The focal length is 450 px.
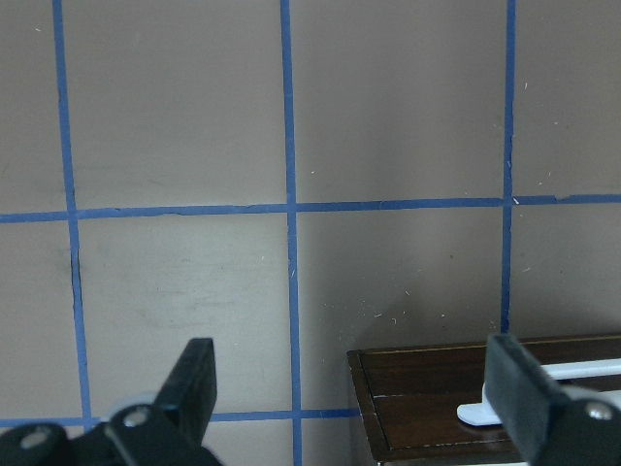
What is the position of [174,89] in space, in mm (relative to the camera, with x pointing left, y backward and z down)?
(155, -486, -152)

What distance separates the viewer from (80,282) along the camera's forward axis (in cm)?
50.3

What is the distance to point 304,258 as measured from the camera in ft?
1.658

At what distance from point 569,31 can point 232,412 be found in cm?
56.3

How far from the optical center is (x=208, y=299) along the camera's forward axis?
1.665 ft

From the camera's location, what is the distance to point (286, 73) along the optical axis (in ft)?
1.597

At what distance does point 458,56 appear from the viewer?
48.9 centimetres

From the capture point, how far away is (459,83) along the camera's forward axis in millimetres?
492

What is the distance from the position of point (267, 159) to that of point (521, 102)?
0.284 meters

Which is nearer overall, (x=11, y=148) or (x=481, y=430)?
(x=481, y=430)

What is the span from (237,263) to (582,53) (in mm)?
442

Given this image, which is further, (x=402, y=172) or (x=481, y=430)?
(x=402, y=172)

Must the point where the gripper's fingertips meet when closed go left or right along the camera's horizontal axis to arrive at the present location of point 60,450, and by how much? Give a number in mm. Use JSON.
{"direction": "left", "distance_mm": 64}

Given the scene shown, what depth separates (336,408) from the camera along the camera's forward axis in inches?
20.52

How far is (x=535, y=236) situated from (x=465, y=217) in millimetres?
82

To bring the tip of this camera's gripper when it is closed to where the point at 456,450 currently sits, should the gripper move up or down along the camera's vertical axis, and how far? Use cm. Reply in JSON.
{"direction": "down", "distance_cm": 11.3}

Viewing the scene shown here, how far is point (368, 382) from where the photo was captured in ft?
1.414

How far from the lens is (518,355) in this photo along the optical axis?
126 mm

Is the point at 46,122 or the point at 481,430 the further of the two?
the point at 46,122

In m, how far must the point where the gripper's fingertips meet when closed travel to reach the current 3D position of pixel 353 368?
0.322

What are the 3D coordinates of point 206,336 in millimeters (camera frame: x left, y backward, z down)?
(126, -511, 118)

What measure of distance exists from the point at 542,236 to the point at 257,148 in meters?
0.332

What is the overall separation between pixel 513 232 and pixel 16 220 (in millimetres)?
549

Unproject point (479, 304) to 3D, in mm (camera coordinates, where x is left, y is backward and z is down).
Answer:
(-183, -514, 82)

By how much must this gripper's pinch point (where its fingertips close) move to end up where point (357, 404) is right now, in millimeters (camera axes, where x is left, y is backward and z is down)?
(-23, -236, 112)
